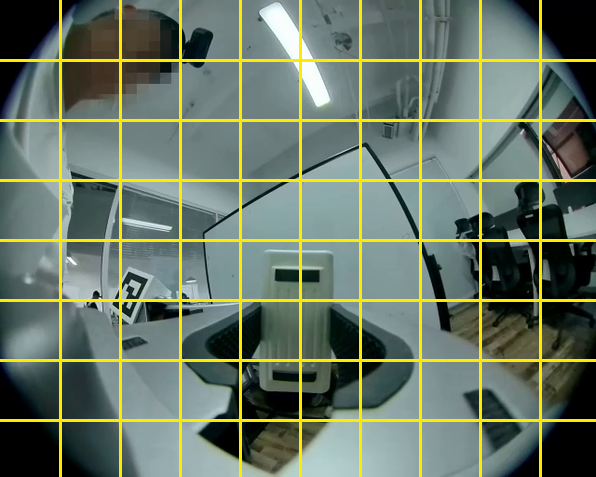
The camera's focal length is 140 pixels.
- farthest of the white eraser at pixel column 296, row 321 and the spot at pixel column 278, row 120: the spot at pixel column 278, row 120
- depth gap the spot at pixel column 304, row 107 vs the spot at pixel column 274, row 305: 176 cm
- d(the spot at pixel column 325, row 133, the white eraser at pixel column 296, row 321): 315 cm
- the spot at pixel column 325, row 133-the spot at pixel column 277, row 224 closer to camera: the spot at pixel column 277, row 224
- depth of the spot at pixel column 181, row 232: 139 cm
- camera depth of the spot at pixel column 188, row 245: 144 cm
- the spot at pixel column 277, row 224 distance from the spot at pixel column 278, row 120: 233 cm
